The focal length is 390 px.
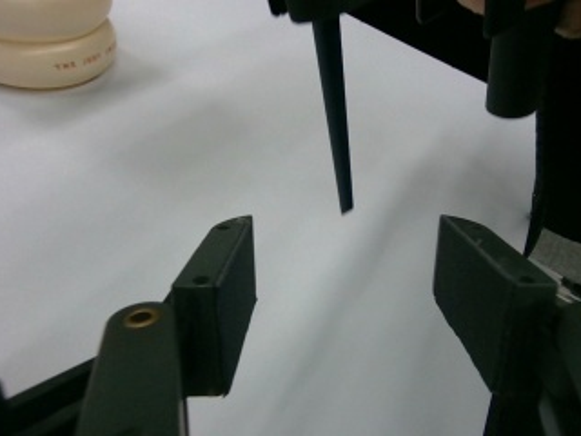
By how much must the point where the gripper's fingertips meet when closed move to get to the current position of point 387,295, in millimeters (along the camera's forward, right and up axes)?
(112, 39, -38)

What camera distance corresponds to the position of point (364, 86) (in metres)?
0.369

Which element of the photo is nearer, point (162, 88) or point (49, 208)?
point (49, 208)

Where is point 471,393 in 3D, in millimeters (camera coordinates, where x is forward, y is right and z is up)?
(196, 93, -90)

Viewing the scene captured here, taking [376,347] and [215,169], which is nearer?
[376,347]

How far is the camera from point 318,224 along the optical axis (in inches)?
9.72

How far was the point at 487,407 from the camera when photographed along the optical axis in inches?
7.58

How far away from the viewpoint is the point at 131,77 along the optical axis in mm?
300

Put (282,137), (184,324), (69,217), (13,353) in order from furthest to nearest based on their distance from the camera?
1. (282,137)
2. (69,217)
3. (13,353)
4. (184,324)

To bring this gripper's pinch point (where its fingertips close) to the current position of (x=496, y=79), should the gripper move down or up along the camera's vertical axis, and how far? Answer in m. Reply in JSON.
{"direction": "up", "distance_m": 0.071}

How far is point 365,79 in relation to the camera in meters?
0.378

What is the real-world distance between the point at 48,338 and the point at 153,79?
20.6 cm

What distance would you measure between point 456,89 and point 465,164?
5.03 inches

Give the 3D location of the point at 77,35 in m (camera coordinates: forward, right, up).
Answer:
(0.253, -0.133, 0.115)

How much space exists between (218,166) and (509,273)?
211 mm

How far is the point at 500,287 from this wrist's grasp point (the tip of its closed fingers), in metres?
0.044

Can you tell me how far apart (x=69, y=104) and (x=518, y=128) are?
0.397 m

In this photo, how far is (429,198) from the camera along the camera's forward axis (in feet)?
0.944

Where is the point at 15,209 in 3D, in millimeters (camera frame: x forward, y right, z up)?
(207, -139, 4)

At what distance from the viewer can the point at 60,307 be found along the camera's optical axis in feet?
0.592

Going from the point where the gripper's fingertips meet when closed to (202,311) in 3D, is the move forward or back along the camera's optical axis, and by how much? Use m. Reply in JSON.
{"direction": "back", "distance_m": 0.040}

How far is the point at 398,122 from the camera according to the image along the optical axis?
344 mm

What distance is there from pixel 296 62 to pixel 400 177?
0.157m

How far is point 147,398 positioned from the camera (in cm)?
5.1

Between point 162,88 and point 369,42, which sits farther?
point 369,42

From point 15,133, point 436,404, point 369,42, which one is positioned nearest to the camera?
point 436,404

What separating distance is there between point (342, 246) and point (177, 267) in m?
0.097
